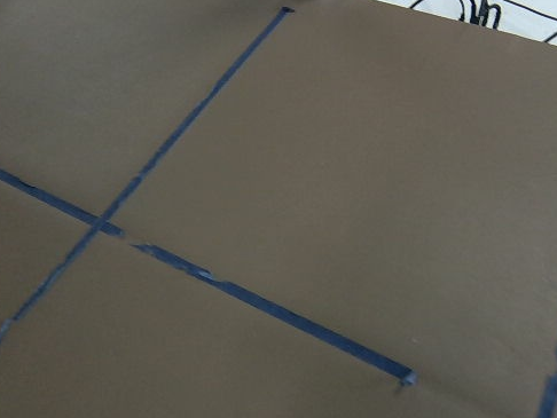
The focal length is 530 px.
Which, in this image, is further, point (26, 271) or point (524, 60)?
point (524, 60)

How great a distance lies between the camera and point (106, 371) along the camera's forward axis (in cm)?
41.6

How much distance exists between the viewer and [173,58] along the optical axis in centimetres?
61.2

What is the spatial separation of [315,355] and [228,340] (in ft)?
0.23

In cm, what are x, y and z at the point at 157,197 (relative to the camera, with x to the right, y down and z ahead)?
(-11.2, -1.1, 50.2)

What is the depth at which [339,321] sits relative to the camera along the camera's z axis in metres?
0.41

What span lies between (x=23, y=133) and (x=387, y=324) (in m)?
0.42

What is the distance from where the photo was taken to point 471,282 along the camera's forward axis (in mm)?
416

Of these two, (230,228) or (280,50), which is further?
(280,50)

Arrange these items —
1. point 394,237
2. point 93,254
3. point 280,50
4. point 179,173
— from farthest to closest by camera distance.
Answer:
point 280,50 > point 179,173 > point 93,254 > point 394,237

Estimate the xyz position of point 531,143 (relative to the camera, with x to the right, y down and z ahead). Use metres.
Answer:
(0.238, -0.061, 0.482)

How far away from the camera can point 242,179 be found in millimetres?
502

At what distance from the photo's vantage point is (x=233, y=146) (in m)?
0.53

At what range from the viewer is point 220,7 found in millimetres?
656

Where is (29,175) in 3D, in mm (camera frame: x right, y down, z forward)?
(-244, -33, 537)

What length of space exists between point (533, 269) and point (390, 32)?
31.8cm

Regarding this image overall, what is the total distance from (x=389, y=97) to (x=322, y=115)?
0.07m

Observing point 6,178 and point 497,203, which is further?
point 6,178

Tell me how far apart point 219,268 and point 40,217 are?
0.18 metres

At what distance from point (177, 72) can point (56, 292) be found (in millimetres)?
271

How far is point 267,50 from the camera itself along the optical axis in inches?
23.64

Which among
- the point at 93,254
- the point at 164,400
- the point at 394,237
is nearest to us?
the point at 164,400

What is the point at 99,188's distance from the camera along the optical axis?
1.696 ft
